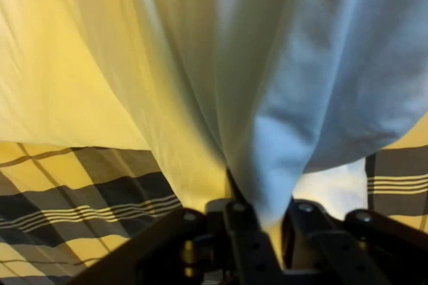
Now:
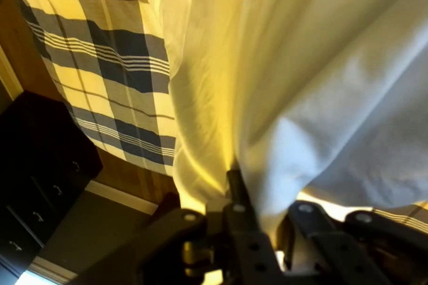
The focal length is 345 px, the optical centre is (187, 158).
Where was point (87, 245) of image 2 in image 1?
out of view
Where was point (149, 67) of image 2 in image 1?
[46, 221]
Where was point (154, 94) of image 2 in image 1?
[68, 243]
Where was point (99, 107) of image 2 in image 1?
[24, 271]
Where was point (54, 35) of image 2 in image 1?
out of view
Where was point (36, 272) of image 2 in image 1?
out of view
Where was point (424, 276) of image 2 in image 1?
on the gripper
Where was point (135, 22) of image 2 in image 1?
[5, 186]
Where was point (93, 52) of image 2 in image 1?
out of view
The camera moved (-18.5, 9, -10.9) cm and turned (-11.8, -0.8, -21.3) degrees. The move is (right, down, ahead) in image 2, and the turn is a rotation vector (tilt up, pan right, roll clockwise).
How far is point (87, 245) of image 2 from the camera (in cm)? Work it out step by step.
Same point in image 1: out of view, so can't triangulate
Estimated depth ≈ 265.3 cm
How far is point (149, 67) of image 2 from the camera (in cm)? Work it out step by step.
Same point in image 1: (46, 221)
Lens distortion: small
Without the rotation = (46, 221) rotated by (11.8, 0.8, 21.3) degrees = (51, 97)
Shift in x = 51 - 149 = -98 px
Pixels from centre = 51 - 187 = -136 px
Depth = (focal length × move right - pixels from centre × move ahead) / shift = (345 × (-18.5) - (-136) × (-10.9)) / (-98) = (-6382.5 - 1482.4) / (-98) = -7864.9 / (-98) = 80.3 cm
